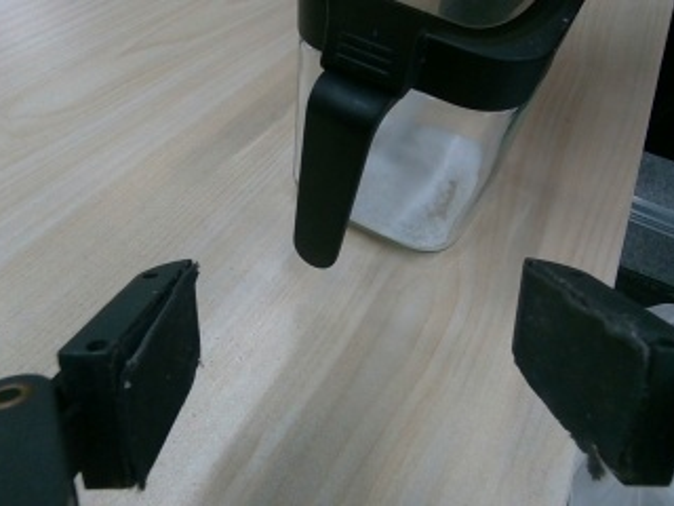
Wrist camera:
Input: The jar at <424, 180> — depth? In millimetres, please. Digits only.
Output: 153
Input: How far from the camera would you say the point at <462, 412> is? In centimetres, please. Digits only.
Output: 14.4
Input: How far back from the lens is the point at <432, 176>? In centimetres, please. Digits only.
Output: 15.1
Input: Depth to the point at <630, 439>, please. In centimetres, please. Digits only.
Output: 7.0
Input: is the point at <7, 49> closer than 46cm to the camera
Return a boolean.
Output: True
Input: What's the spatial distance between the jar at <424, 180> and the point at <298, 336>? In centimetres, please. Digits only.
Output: 6.7
